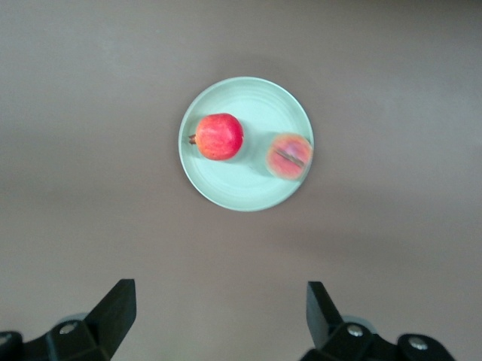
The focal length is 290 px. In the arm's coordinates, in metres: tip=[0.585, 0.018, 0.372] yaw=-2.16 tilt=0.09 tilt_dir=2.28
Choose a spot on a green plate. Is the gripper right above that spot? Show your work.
Green plate: at (249, 180)
Spot straight below the gripper: (239, 173)
Gap right in the image ~ 0.018 m
Gap up in the image ~ -0.012 m
Image right, in the arm's axes = (cos(yaw), sin(yaw)) = (cos(-2.16), sin(-2.16)) = (-0.556, -0.831)
Image up, in the arm's axes = (-sin(yaw), cos(yaw)) = (0.831, -0.556)
Move = gap right * image right + gap up * image up = 0.018 * (-0.556, -0.831) + (-0.012) * (0.831, -0.556) = (-0.020, -0.008) m
Goal = tip + move = (0.585, 0.018) + (-0.020, -0.008) = (0.565, 0.010) m
Distance to move = sqrt((-0.020)**2 + (-0.008)**2) = 0.022 m
Lined up (within 0.02 m)? 0.022 >= 0.02, so no
